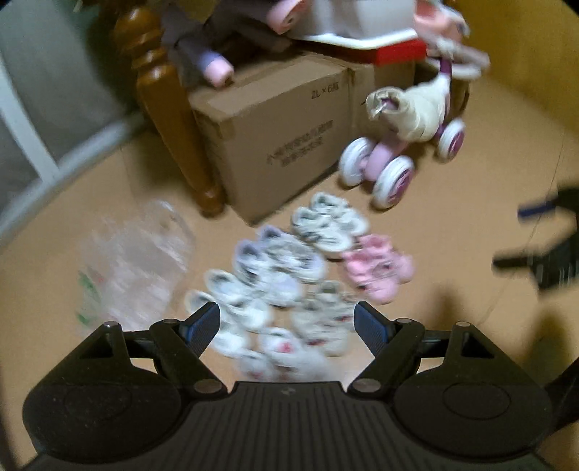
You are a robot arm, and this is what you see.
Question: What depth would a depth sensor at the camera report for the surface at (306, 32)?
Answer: approx. 59.0 cm

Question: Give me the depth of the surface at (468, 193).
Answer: approx. 67.7 cm

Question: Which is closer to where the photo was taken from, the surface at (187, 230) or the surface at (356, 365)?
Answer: the surface at (356, 365)

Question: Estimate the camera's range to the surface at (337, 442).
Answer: approx. 4.2 cm

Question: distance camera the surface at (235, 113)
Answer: approx. 44.4 cm

